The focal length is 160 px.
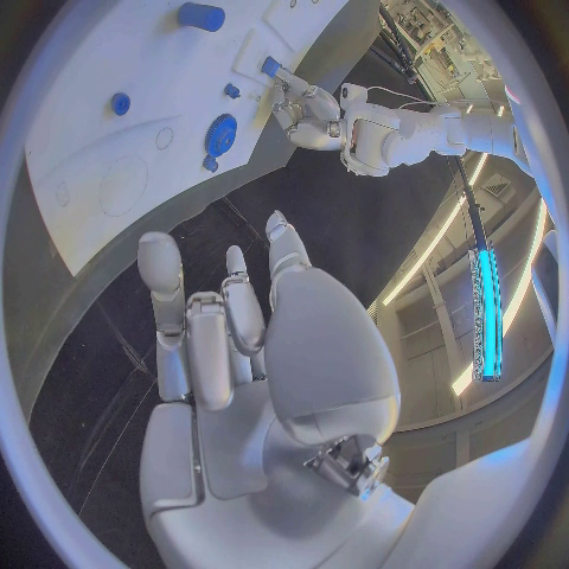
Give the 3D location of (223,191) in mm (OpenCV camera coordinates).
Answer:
(-140, -189, 365)

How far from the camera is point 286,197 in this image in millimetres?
1000

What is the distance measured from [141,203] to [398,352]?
9.552 ft

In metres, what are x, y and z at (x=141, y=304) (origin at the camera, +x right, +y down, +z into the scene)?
(-0.606, 0.069, 0.552)

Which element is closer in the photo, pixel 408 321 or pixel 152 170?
pixel 152 170

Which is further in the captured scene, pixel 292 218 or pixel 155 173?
pixel 292 218

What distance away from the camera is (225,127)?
0.185 meters

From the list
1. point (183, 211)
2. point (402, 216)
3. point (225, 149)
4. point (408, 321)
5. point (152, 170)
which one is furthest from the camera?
point (408, 321)

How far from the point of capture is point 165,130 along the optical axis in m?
0.118

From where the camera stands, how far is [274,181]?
96.9 cm

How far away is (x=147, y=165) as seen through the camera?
5.00 inches

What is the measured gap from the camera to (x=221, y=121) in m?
0.175

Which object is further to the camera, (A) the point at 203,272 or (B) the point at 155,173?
(A) the point at 203,272

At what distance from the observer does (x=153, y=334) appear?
540 millimetres

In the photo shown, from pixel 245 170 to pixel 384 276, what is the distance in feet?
3.924

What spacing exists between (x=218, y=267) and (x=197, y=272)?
114mm

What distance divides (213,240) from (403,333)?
9.799 feet

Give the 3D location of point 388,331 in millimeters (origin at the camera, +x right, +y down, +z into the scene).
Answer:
(1550, 532, 1922)

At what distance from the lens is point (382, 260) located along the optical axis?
1.069 m

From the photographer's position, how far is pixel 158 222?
0.698ft

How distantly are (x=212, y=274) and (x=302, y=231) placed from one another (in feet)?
2.076

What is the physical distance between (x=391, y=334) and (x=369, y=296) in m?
1.305

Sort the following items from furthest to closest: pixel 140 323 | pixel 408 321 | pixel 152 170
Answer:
pixel 408 321 → pixel 140 323 → pixel 152 170
